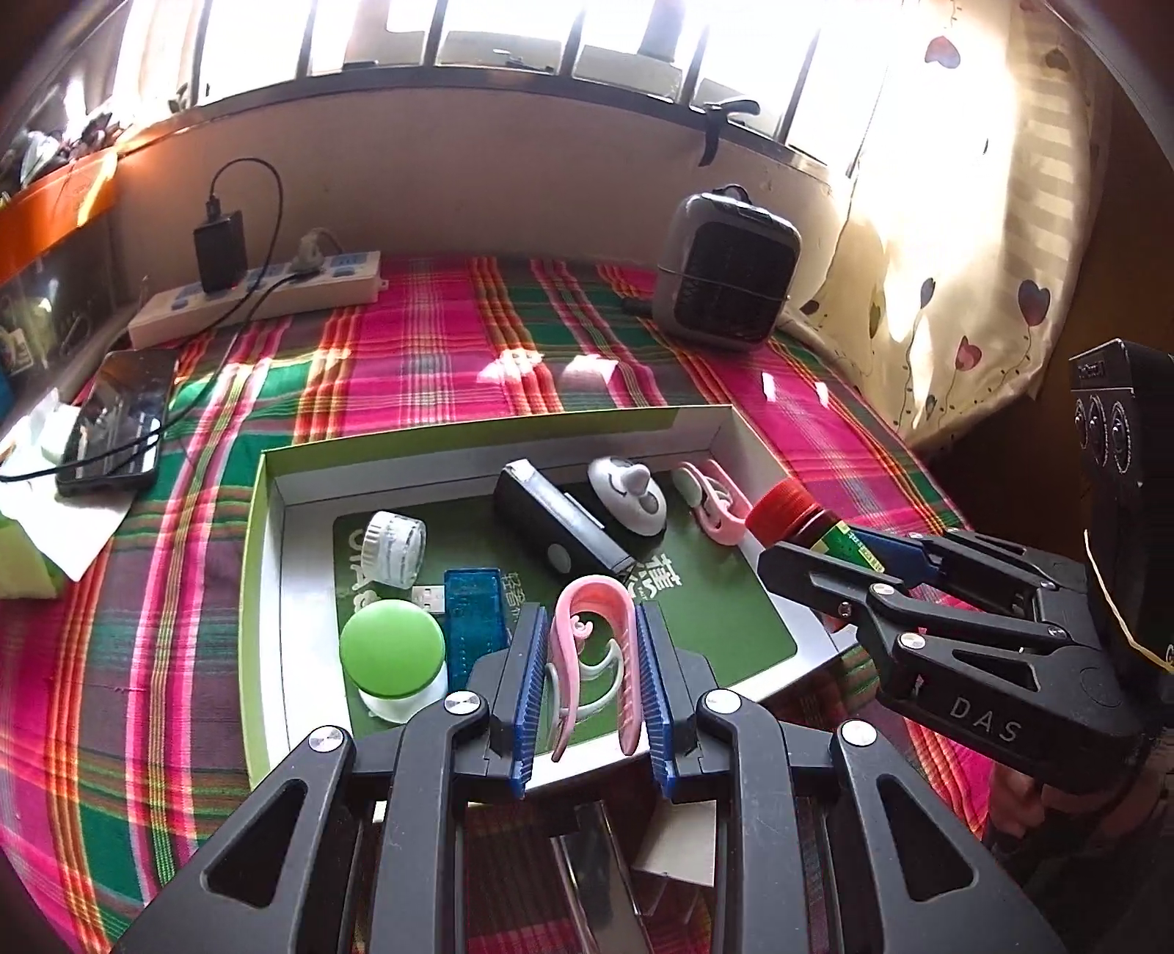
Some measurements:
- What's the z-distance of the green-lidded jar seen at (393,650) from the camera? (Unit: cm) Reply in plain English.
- Relative to the camera, the green-lidded jar seen at (393,650) sits at a depth of 12.0 centimeters.
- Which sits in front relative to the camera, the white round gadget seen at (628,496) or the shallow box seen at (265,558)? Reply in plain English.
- Of the white round gadget seen at (628,496) and the shallow box seen at (265,558), the camera is closer to the shallow box.
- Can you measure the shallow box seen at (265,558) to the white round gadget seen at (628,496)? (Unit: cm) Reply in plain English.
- distance from the shallow box seen at (265,558) to the white round gadget seen at (628,496) is roughly 15.5 centimeters
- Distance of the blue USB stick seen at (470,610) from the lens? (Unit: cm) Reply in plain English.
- Looking through the camera, the blue USB stick seen at (470,610) is about 15.2 centimeters away.
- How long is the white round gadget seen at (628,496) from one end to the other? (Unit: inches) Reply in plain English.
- The estimated length of the white round gadget seen at (628,496) is 1.7 inches.
